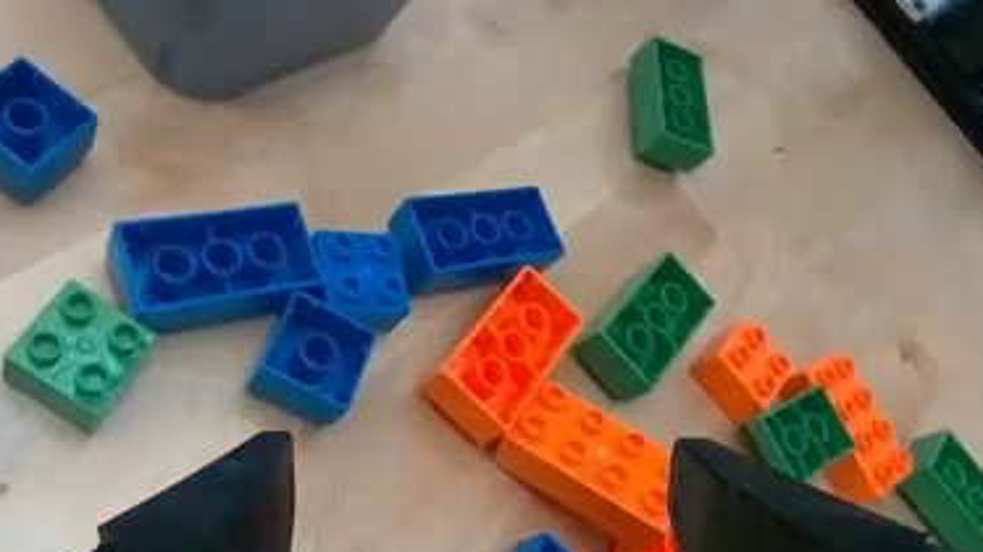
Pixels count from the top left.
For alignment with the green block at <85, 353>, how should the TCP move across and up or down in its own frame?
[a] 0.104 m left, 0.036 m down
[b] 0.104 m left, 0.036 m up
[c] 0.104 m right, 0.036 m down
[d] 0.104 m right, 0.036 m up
[a] 0.104 m left, 0.036 m down
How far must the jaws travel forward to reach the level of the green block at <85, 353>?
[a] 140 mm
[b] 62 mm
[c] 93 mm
[a] 140 mm
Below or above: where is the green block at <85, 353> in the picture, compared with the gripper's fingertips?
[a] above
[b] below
[a] above
